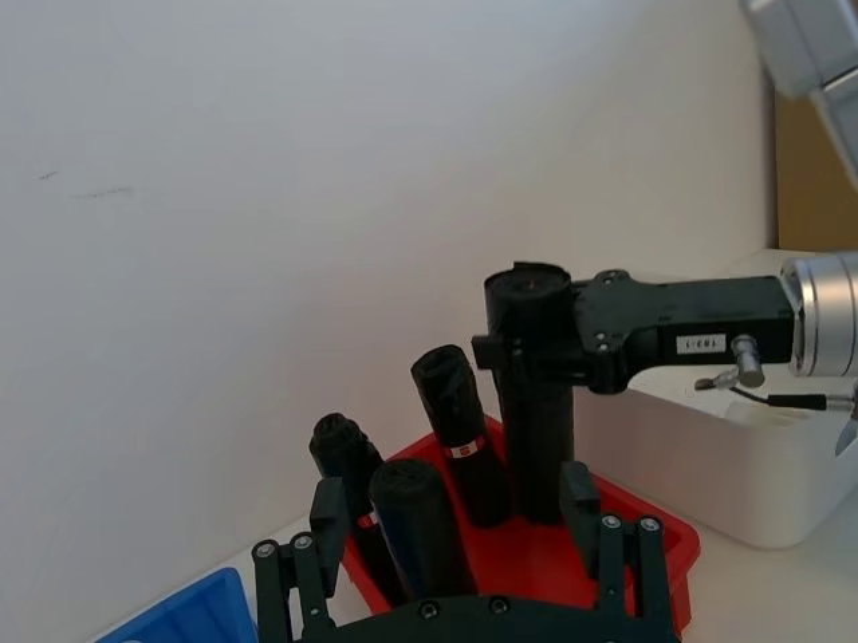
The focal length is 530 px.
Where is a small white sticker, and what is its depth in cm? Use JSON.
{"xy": [692, 344], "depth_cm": 24.3}
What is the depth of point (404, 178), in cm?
52.8
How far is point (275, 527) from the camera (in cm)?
53.0
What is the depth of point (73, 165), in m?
0.396
